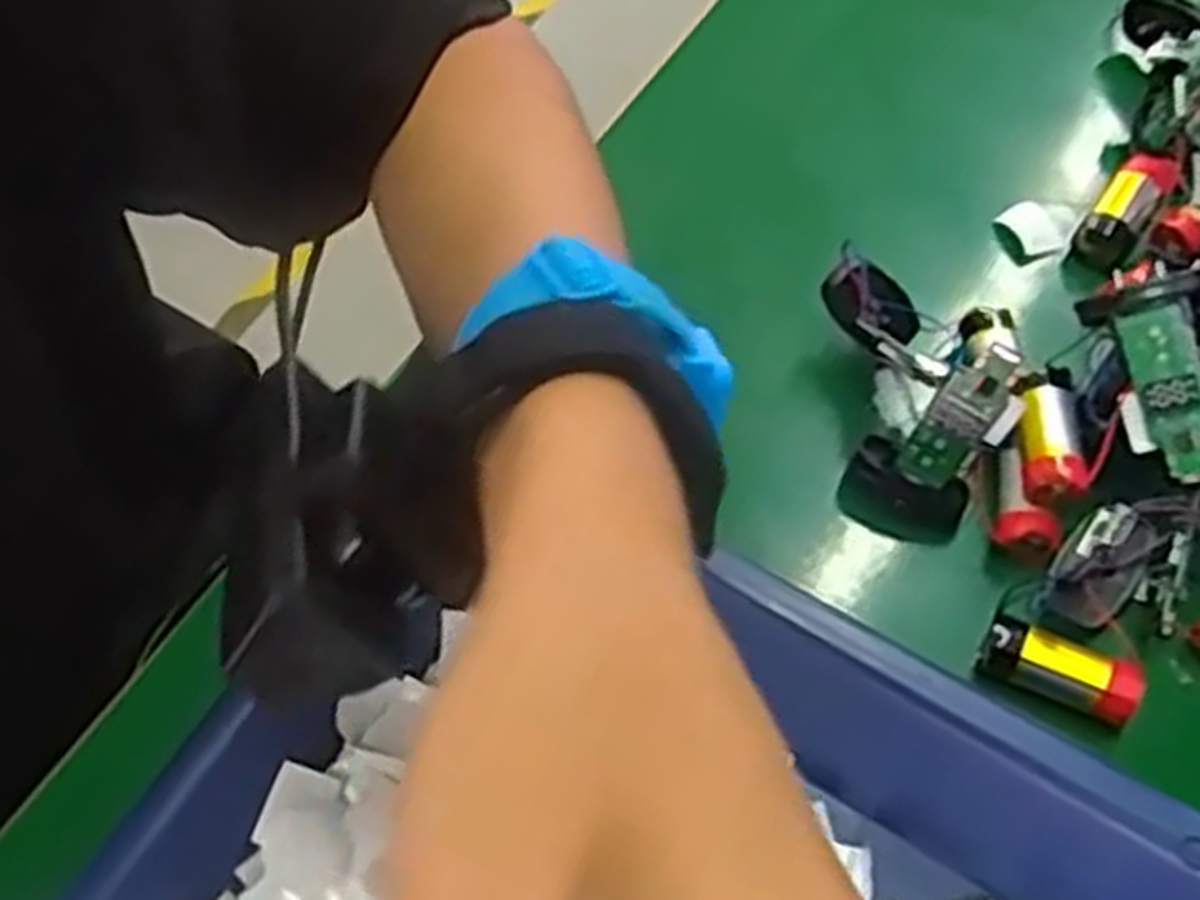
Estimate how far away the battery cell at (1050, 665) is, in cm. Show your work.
Edges: (981, 641), (1142, 703)
True span ≈ 4.3 cm
Span in the image = √((1142 - 981)² + (703 - 641)²) = 173 px
Focal length ≈ 1320 px
Distance from the camera = focal length × true span / span in the image = 1320 × 4.3 / 173 = 32.8 cm
